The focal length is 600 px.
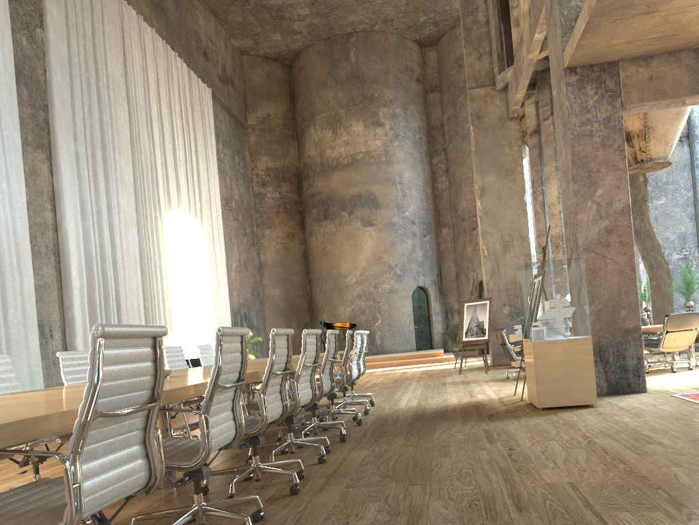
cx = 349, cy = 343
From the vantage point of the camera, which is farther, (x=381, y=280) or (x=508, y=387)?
(x=381, y=280)

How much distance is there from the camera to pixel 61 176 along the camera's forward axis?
10215 millimetres

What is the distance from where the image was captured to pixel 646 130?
10829mm

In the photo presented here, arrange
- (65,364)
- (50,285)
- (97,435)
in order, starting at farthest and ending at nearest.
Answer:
1. (50,285)
2. (65,364)
3. (97,435)

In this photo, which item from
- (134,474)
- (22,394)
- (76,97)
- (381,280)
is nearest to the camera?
(134,474)

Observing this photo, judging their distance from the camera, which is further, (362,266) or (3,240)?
(362,266)

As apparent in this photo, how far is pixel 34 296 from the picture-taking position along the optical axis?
30.5 ft

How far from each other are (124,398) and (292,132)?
73.8 feet

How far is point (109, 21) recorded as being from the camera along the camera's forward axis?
1225cm

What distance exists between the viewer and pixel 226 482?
418 centimetres

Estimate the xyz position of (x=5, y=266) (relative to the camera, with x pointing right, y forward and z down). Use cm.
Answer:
(-496, 865, -111)

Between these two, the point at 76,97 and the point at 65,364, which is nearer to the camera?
the point at 65,364

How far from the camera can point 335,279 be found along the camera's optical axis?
21405mm

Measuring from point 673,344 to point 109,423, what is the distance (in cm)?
897

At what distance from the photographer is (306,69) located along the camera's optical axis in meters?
21.7

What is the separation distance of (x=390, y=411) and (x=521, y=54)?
8.07 m

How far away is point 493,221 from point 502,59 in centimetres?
375

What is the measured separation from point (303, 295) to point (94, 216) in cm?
1208

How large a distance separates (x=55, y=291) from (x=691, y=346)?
10.2 meters

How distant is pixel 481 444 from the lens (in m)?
4.72

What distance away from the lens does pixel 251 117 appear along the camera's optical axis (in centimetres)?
2179

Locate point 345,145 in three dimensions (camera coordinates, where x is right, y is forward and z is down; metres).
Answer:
(-0.13, 20.99, -6.91)

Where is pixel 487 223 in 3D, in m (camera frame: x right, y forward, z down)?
(3.20, 13.97, -2.80)
